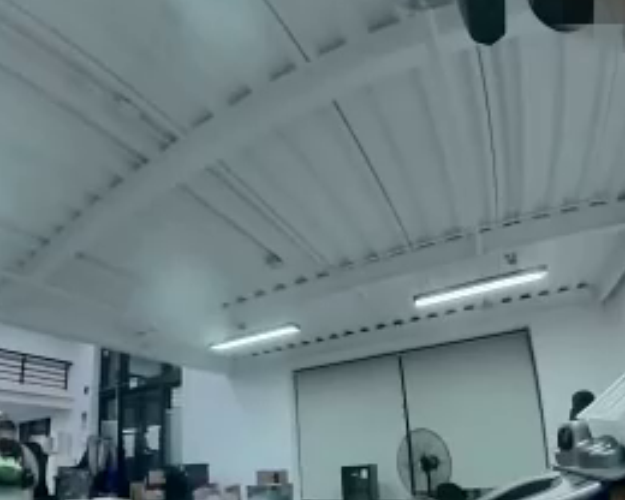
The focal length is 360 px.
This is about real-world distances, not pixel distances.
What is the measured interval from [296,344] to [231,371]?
50.06 inches

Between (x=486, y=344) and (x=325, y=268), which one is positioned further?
(x=486, y=344)

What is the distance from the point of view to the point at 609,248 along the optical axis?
10.925 ft

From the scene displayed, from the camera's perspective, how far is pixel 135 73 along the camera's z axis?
1631 mm

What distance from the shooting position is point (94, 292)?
3326mm

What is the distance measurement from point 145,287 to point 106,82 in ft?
7.355

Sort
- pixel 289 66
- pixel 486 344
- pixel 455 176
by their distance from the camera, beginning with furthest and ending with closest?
pixel 486 344 → pixel 455 176 → pixel 289 66

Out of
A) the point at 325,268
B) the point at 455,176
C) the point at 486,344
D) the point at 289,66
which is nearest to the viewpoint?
the point at 289,66

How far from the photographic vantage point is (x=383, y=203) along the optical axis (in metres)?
2.717

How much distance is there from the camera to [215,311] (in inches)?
160.10

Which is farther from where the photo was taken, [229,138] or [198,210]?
[198,210]

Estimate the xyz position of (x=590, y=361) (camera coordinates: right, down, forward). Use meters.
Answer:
(3.488, 1.136, 3.839)

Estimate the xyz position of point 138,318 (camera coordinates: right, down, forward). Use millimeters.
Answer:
(-2071, 728, 3997)

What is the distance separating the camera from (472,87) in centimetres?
189.7

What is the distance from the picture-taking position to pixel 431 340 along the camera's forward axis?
15.575ft

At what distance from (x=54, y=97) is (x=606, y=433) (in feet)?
7.314

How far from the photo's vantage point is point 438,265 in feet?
10.228

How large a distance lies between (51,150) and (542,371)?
5.279m

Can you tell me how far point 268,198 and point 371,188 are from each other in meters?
0.700

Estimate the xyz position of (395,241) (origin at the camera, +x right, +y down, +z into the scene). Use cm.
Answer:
(70.2, -8.5, 316.1)

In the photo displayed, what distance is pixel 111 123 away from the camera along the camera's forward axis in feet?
6.013

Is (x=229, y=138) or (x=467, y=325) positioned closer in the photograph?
(x=229, y=138)

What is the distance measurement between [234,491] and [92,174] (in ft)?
16.131
